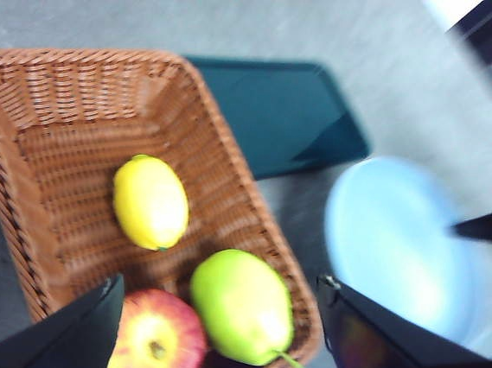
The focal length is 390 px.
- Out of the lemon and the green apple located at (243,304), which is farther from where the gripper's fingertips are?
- the lemon
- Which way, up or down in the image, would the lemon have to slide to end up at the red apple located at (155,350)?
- down
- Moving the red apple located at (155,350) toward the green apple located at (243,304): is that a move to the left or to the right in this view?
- right
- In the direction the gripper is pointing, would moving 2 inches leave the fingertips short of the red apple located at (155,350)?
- yes
